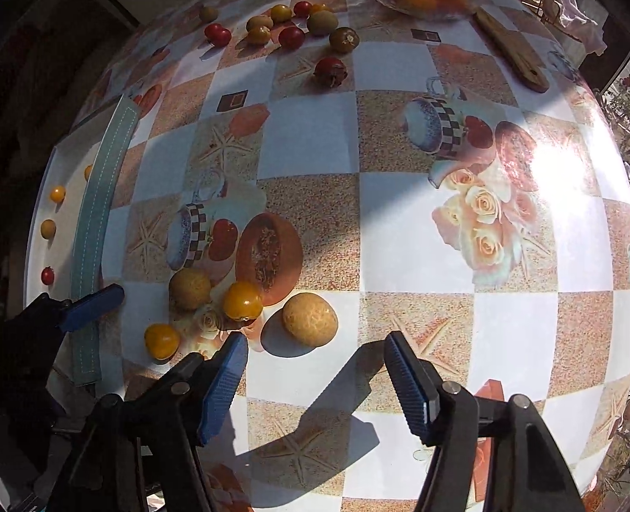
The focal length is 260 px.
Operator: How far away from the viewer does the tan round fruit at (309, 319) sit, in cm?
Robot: 11.3 cm
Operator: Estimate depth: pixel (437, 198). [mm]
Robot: 129 mm
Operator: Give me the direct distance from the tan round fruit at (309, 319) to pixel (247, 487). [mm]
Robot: 139 mm
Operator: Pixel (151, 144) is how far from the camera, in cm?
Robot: 19.0 cm
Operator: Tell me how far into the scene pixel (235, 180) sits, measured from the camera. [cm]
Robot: 15.9 cm
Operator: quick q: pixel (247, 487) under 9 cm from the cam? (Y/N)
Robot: N
